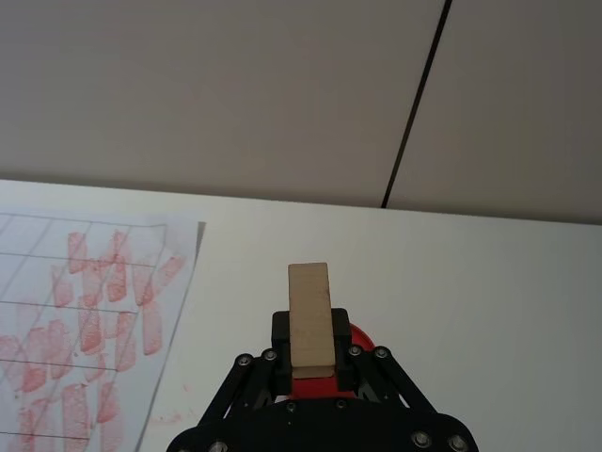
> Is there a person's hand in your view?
No
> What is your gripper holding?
A light wooden block
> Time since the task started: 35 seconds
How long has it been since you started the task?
It has been 35 seconds since the task started.
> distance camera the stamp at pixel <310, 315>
Around 16.4cm.
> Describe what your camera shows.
A black gripper holds a wooden block above a white surface, with something red and rounded beneath it, a sheet of paper covered in red marks on the left, and a pale upright surface behind.
